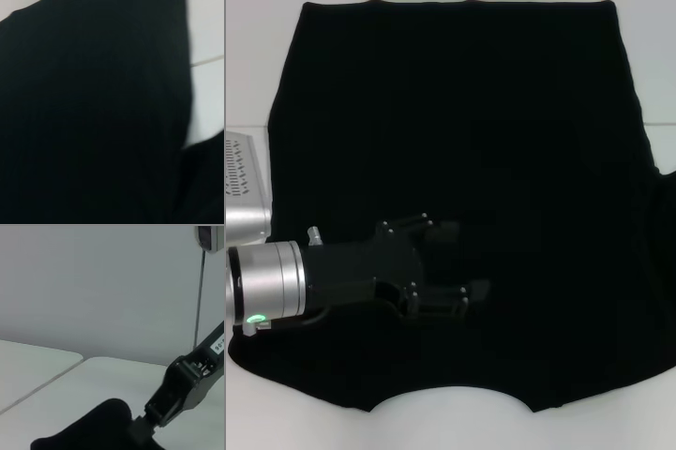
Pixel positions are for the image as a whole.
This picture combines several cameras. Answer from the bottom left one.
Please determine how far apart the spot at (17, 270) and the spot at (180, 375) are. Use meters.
0.530
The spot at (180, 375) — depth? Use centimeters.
47.3
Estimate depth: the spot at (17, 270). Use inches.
36.8
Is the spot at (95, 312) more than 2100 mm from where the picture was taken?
no
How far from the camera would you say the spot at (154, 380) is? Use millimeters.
795
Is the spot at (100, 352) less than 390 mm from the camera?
no
